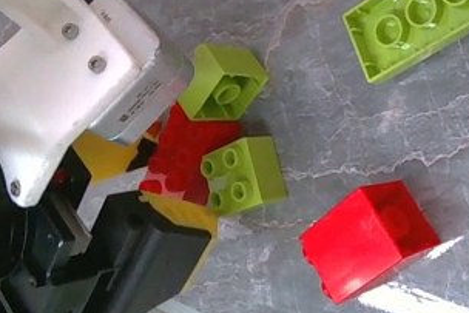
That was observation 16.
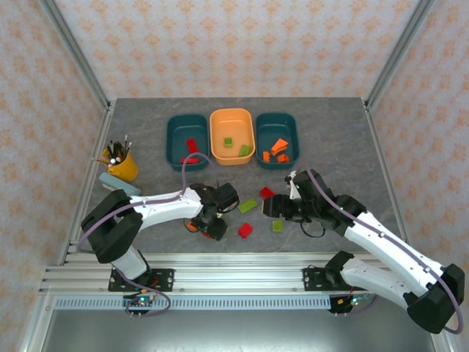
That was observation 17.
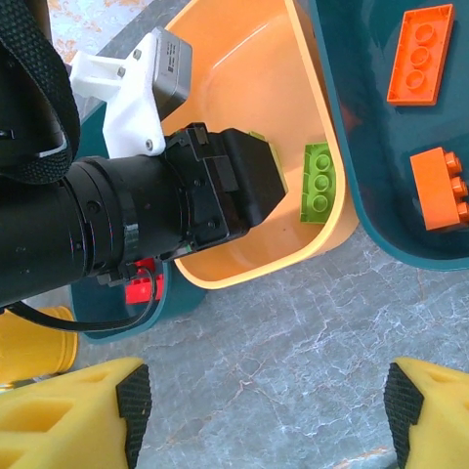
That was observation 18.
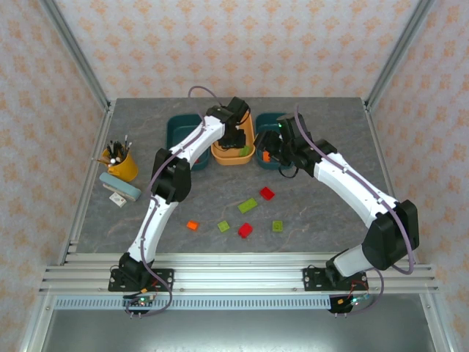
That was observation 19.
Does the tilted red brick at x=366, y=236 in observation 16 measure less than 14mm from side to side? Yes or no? no
